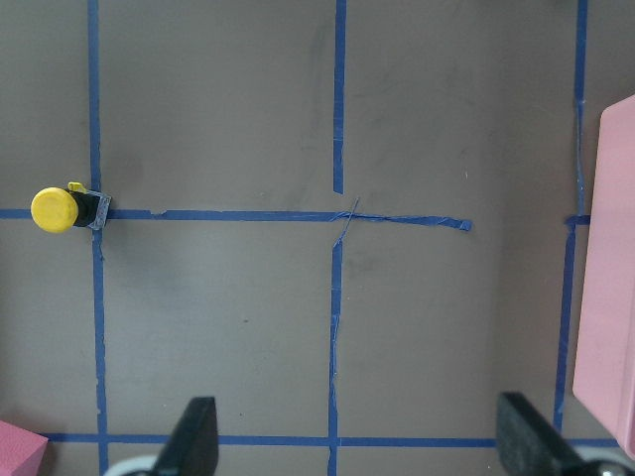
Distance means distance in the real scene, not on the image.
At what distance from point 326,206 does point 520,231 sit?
0.196 m

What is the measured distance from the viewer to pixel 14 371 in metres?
0.477

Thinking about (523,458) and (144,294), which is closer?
(523,458)

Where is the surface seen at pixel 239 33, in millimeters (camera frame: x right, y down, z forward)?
(-77, -201, 447)

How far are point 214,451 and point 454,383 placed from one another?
38.5cm

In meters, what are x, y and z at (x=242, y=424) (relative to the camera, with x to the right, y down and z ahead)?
(-0.080, 0.194, 0.481)

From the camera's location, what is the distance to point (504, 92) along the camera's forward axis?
45.1 centimetres

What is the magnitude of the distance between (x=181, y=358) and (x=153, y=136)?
0.227m

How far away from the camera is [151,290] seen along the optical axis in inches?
18.48

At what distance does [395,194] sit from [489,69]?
0.152 m

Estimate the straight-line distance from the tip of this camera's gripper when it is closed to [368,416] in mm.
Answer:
346

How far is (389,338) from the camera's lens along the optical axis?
0.473 meters

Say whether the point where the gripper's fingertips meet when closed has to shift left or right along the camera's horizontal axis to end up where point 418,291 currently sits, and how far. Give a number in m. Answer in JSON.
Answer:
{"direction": "right", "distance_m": 0.089}

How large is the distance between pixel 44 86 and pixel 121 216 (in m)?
0.148

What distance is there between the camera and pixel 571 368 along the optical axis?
0.475m

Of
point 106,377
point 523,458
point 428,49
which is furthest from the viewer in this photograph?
point 106,377

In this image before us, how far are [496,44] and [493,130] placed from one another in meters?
0.083

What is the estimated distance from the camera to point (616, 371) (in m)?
0.398

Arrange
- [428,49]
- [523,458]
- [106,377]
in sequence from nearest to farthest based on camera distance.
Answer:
[523,458] → [428,49] → [106,377]

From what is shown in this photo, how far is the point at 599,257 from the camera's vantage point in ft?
1.442

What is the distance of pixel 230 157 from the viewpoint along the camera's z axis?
458 millimetres

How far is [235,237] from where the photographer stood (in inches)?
18.28

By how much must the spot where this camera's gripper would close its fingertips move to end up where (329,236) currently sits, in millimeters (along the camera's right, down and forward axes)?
(-1, -61, 304)

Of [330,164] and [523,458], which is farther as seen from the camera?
[330,164]

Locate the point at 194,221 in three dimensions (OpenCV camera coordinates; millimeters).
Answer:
(-124, -18, 463)

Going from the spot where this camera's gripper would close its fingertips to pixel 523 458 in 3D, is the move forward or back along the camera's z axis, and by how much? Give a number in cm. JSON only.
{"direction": "back", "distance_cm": 3.4}

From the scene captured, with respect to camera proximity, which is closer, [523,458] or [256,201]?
[523,458]
